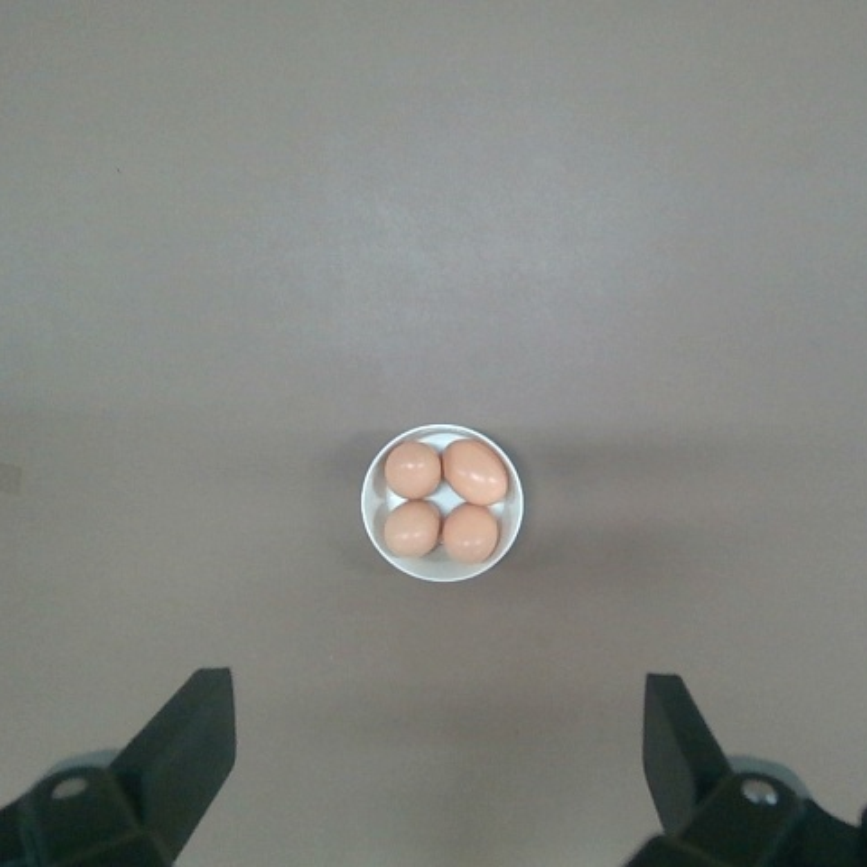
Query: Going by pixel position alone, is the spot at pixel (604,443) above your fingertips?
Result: Yes.
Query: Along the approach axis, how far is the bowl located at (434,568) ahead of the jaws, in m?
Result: Ignoring sideways offset, the bowl located at (434,568) is ahead of the fingertips along the gripper's pointing direction by 0.356 meters.
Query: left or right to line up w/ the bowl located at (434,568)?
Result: To grasp the bowl located at (434,568), the jaws have to slide left.
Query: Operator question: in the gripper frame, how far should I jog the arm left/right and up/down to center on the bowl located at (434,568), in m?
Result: To line the gripper up with the bowl located at (434,568) in its own frame, it should move 0.029 meters left and 0.081 meters down.
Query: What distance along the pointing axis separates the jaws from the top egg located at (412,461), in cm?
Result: The forward distance from the fingertips along the gripper's axis to the top egg located at (412,461) is 34.9 centimeters.
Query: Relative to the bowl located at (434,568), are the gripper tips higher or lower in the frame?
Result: The gripper tips are lower in the frame.
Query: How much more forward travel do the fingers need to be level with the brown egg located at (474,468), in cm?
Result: Measured along the approach axis, the fingertips are short of the brown egg located at (474,468) by 35.6 centimeters.
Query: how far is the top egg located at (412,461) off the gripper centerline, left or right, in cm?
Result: The lateral move that lines the hand up with the top egg located at (412,461) is 4.4 centimeters left.
